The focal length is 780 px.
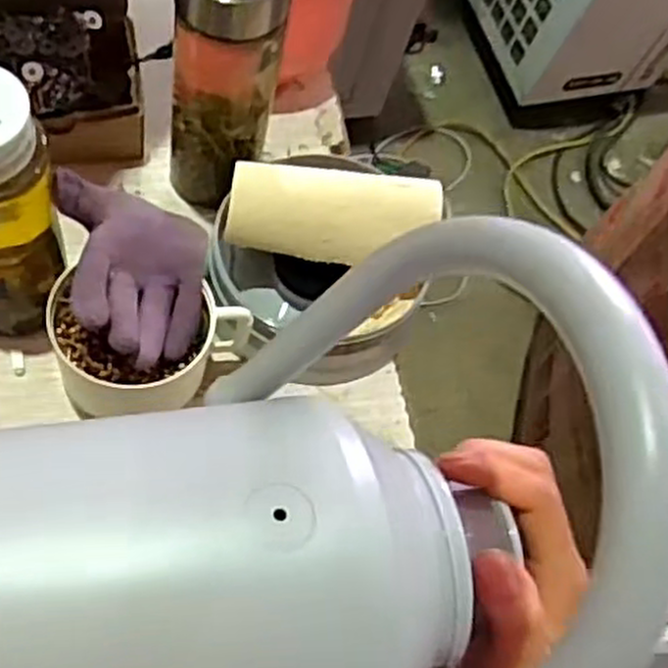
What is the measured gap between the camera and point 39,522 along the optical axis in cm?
27.0

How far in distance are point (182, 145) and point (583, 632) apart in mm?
480

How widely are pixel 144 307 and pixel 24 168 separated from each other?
11.2cm

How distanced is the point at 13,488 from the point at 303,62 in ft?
1.790

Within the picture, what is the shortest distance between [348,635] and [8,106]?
0.330 m

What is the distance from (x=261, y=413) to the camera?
12.32 inches

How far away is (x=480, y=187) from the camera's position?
1.649m

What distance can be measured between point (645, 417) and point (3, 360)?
0.451 m

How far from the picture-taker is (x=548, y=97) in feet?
5.603

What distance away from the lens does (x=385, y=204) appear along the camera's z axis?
1.838ft

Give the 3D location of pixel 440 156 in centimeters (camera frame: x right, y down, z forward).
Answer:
(18.7, -34.2, 169.6)

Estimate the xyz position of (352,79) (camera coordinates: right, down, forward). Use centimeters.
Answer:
(1.1, -43.8, 148.3)

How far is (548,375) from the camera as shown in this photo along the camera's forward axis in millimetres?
1229

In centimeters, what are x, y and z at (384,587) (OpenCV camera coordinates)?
(1.6, 9.2, 28.0)

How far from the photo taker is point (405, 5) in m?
1.378

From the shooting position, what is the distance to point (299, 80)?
0.734m

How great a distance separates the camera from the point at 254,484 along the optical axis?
285mm
